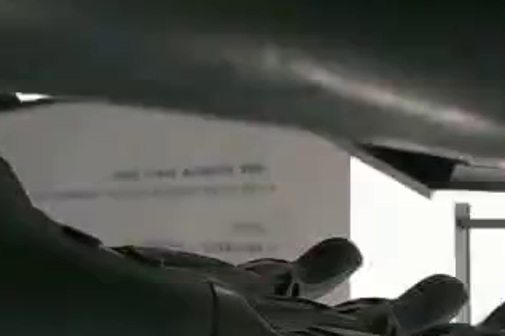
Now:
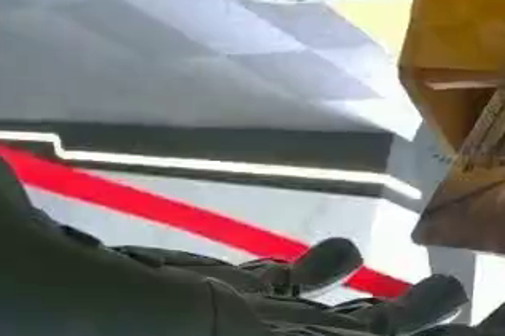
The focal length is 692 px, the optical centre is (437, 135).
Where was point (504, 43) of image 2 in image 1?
out of view
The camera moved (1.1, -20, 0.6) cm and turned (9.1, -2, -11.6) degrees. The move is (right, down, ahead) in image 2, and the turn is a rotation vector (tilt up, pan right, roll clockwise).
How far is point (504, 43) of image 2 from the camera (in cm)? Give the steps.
In image 1: out of view, so can't triangulate
Depth by eye: about 16.2 cm
